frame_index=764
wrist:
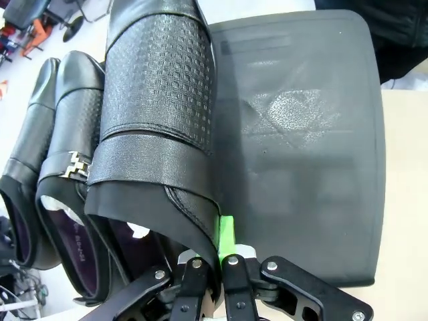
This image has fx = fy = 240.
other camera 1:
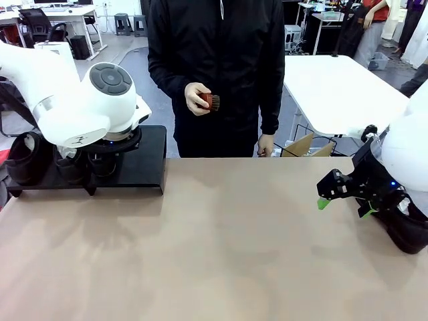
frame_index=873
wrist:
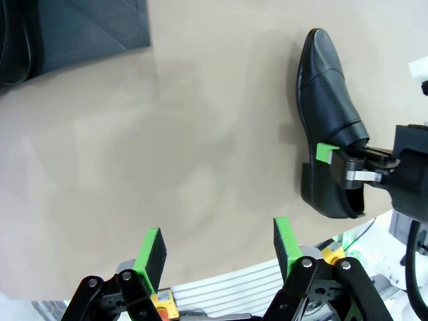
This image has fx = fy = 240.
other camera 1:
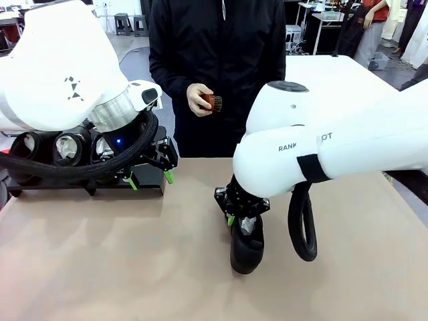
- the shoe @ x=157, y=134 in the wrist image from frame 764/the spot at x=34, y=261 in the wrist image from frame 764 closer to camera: The shoe @ x=157, y=134 in the wrist image from frame 764
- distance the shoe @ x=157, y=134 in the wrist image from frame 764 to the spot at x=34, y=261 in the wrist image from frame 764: 25.4 centimeters
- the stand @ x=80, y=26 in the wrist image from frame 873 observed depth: 20.2 centimeters
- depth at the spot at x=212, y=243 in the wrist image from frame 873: 39.0 centimeters
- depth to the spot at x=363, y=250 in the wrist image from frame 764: 17.9 centimeters
